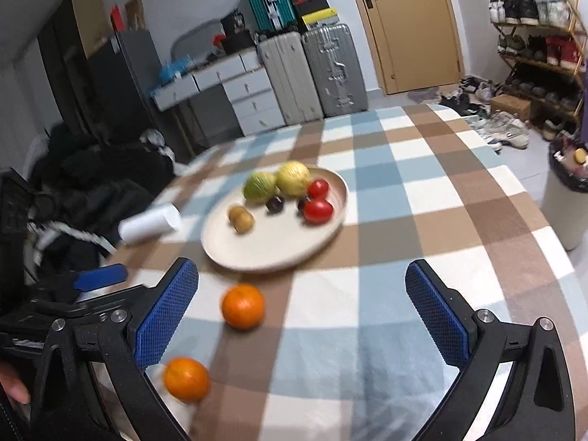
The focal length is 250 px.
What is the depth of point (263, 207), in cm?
37.1
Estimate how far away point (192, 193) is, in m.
0.506
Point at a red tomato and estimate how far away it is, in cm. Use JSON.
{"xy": [318, 211], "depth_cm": 29.5}
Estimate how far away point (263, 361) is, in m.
0.179
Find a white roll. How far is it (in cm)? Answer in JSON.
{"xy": [161, 220], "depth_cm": 38.1}
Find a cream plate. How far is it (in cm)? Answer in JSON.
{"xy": [280, 241], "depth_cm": 30.3}
